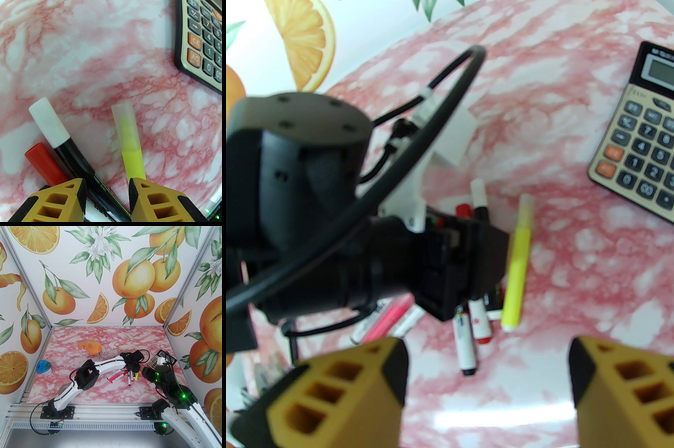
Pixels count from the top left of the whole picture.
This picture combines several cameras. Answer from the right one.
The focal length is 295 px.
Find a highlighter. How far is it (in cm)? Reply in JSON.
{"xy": [518, 271], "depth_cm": 26.5}
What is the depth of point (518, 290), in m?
0.26
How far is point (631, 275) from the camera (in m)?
0.24
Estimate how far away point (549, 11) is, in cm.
37.8
